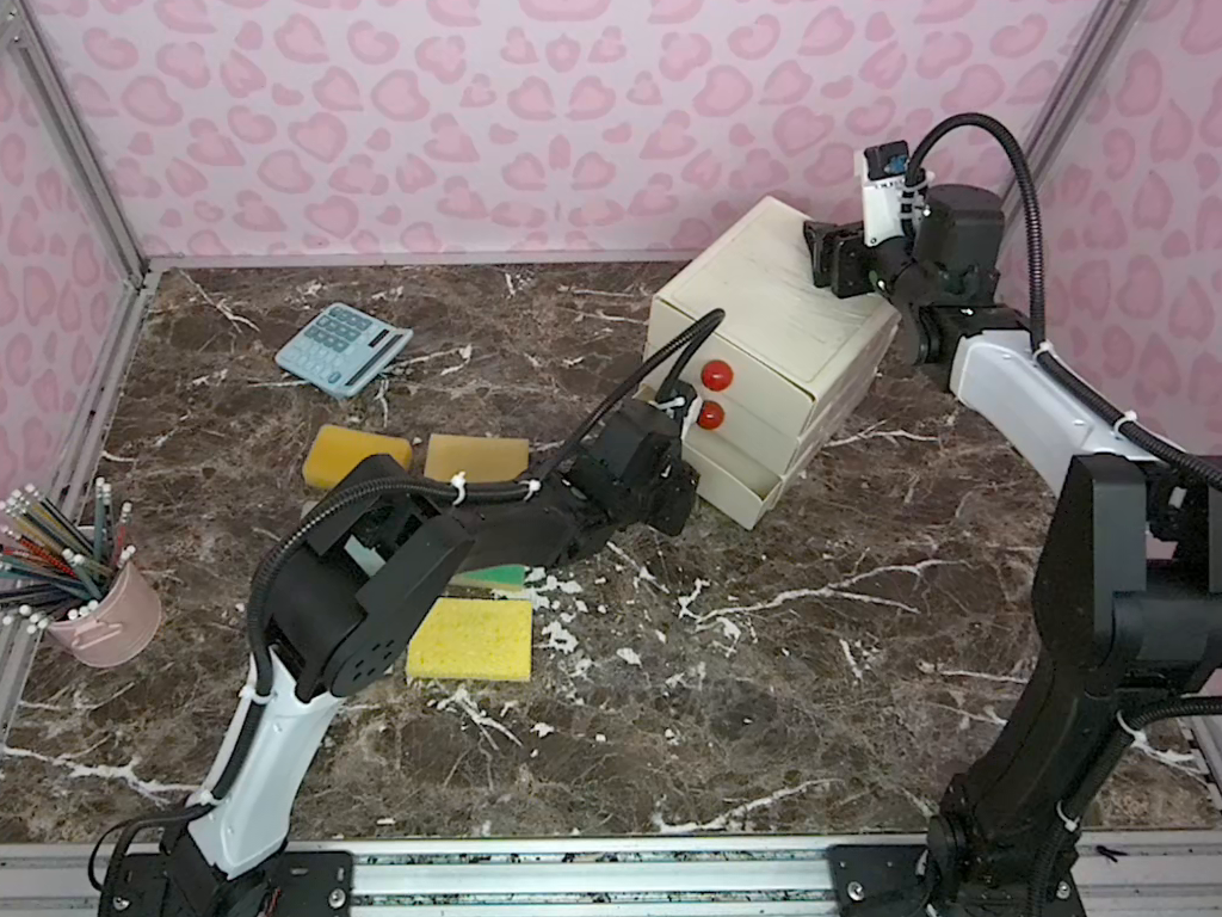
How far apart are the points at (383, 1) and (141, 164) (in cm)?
40.3
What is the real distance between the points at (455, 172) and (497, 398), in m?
0.305
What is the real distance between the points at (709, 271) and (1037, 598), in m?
0.448
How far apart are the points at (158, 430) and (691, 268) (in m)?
0.649
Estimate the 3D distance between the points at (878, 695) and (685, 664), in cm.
18.4
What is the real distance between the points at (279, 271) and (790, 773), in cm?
86.5
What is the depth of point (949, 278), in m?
0.737
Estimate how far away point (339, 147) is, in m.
1.138
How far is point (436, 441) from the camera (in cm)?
104.1
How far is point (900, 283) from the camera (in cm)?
80.4
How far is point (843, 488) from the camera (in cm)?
100.6
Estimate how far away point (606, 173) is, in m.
1.171
